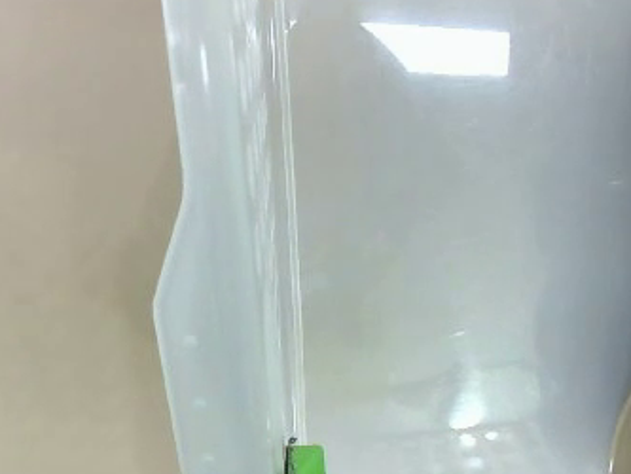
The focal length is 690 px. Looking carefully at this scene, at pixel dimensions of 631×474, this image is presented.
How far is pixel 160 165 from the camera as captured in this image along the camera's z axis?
18.4 cm

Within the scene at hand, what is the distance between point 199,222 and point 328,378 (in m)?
0.129

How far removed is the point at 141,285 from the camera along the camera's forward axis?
0.653 feet

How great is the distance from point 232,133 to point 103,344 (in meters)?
0.136

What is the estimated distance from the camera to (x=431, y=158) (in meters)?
0.181

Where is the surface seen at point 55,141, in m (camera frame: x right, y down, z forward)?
(-0.071, -0.027, 0.179)

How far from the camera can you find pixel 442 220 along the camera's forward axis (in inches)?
7.40

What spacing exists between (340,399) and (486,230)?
0.070 m

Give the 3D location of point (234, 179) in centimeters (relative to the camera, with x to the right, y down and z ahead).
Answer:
(-1.1, -0.8, 9.2)

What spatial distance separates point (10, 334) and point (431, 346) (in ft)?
0.438

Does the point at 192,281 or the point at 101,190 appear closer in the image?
the point at 192,281

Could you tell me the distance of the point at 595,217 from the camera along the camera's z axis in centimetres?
19.0

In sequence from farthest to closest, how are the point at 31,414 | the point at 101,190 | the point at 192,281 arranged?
1. the point at 31,414
2. the point at 101,190
3. the point at 192,281

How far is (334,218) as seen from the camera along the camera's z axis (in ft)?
0.624

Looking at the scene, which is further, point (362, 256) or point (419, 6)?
point (362, 256)

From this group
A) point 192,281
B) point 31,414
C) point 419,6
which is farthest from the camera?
point 31,414

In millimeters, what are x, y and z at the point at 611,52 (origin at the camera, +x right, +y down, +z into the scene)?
(81, -51, 171)

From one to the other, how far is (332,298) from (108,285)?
67mm

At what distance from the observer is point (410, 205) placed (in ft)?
0.610

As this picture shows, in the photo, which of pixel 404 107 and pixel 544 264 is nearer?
pixel 404 107

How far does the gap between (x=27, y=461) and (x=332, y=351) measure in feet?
0.403

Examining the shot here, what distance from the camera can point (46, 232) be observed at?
191 millimetres

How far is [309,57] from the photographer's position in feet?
0.555
